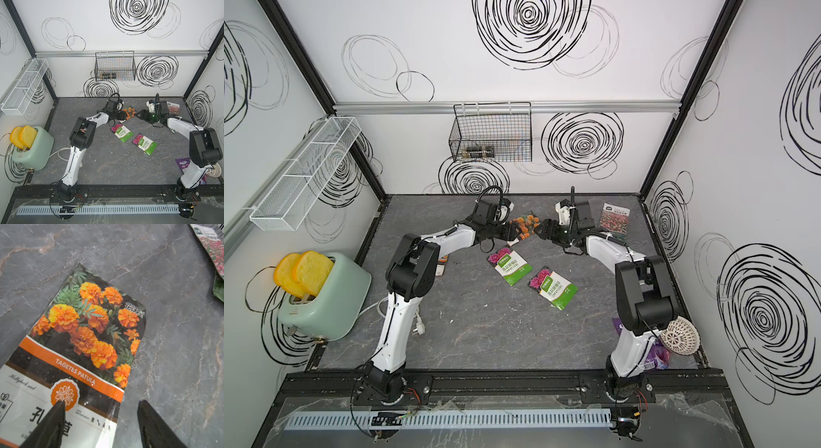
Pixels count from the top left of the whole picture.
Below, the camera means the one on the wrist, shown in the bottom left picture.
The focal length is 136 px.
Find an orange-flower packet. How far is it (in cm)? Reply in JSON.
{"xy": [86, 331], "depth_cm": 14.8}
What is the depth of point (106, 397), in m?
0.13
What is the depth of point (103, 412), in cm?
12.5
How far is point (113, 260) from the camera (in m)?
0.20
